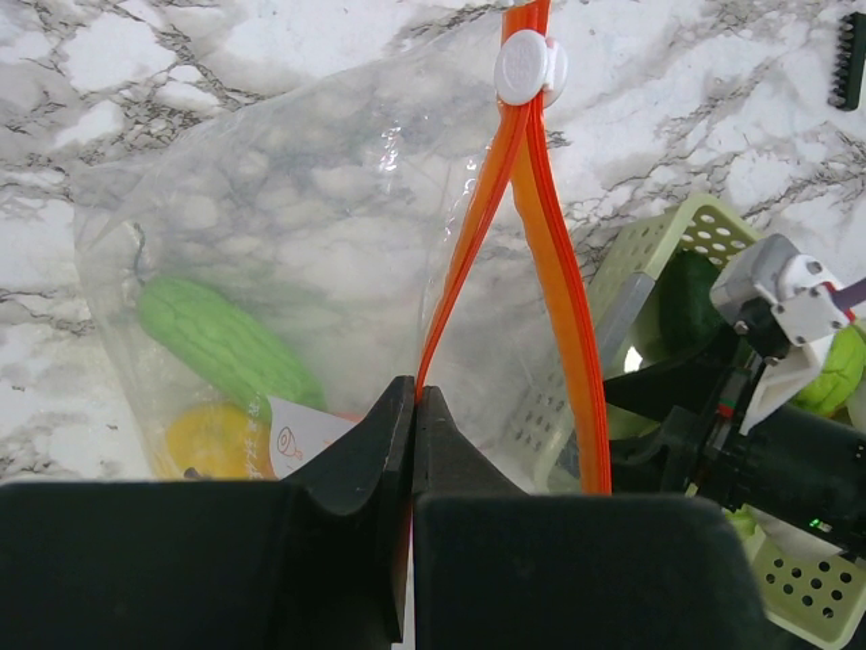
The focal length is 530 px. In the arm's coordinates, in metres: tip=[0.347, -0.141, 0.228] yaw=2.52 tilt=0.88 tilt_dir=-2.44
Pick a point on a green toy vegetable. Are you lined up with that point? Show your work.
Green toy vegetable: pixel (223, 339)
Where the gripper would land if it went straight down: (337, 349)
Error right in the picture ≈ -0.065 m
Error up in the picture ≈ 0.010 m
Picture right, in the arm's axes = (cos(yaw), sin(yaw)) = (cos(2.52), sin(2.52)) = (-0.813, 0.582)
Picture up, in the arm's axes = (-sin(yaw), cos(yaw)) = (-0.582, -0.813)
Move = error right * picture right + error up * picture up = -0.065 * (-0.813, 0.582) + 0.010 * (-0.582, -0.813) = (0.047, -0.046) m
Goal = tip + move = (0.347, -0.141) + (0.047, -0.046) = (0.394, -0.187) m
Distance to move = sqrt(0.047^2 + (-0.046)^2) = 0.066 m
Lined up (within 0.02 m)? 0.066 >= 0.02, so no
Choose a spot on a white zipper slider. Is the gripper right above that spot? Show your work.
White zipper slider: pixel (528, 68)
Where the gripper would land if it went straight down: (337, 349)
Error right in the picture ≈ 0.020 m
Error up in the picture ≈ 0.079 m
Picture right, in the arm's axes = (cos(yaw), sin(yaw)) = (cos(2.52), sin(2.52)) = (-0.813, 0.582)
Picture up, in the arm's axes = (-sin(yaw), cos(yaw)) = (-0.582, -0.813)
Move = error right * picture right + error up * picture up = 0.020 * (-0.813, 0.582) + 0.079 * (-0.582, -0.813) = (-0.062, -0.053) m
Goal = tip + move = (0.347, -0.141) + (-0.062, -0.053) = (0.285, -0.194) m
Distance to move = sqrt((-0.062)^2 + (-0.053)^2) = 0.082 m
Lined up (within 0.02 m)? 0.082 >= 0.02, so no
